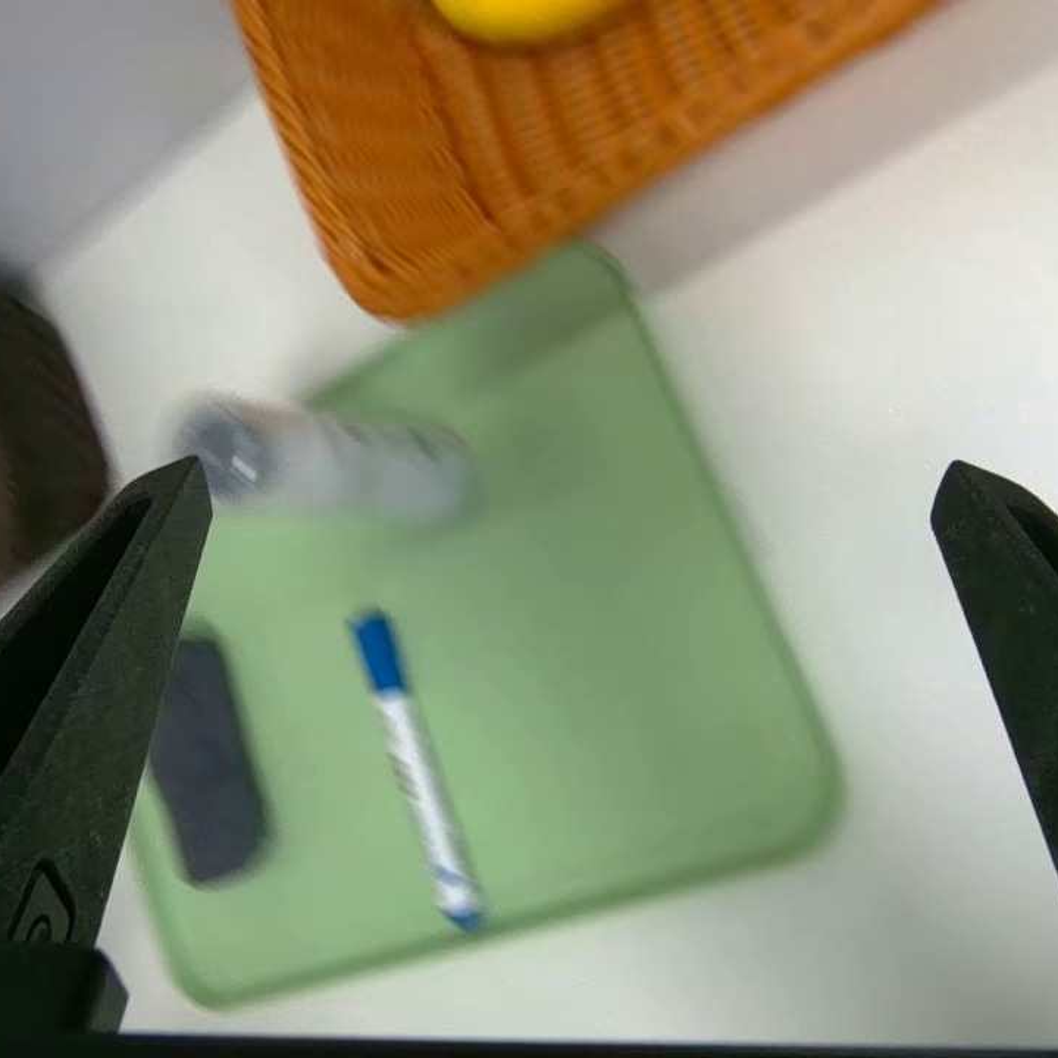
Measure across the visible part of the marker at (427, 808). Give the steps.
Physical span ~ 15.1 cm
Edges: (362, 614), (469, 930)
Span in the image = sqrt((469 - 362)**2 + (930 - 614)**2) = 334 px
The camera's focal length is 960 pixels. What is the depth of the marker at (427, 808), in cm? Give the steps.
Distance = focal length * physical span / span in the image = 960 * 15.1 / 334 = 43.4 cm
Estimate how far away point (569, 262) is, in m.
0.408
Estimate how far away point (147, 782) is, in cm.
53.4
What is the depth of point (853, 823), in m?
0.359
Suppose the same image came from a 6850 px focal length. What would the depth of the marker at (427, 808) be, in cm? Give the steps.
Distance = focal length * physical span / span in the image = 6850 * 15.1 / 334 = 309.7 cm
